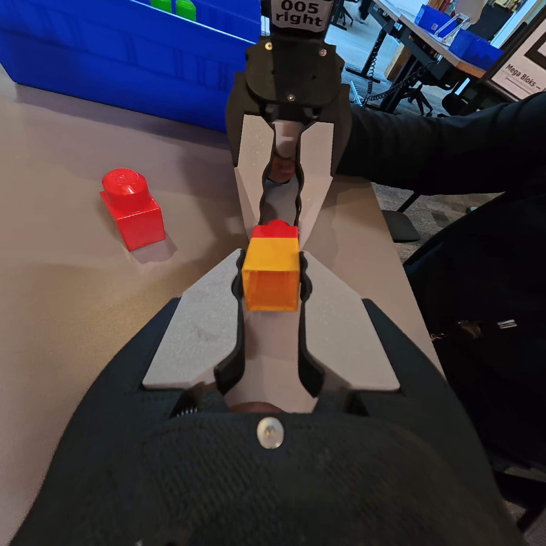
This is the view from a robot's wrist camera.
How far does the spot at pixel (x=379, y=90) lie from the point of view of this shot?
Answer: About 3103 mm.
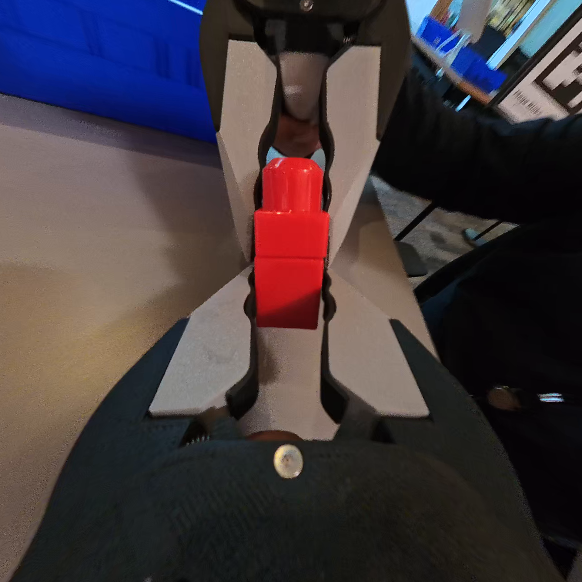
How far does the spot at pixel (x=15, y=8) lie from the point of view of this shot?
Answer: About 161 mm.
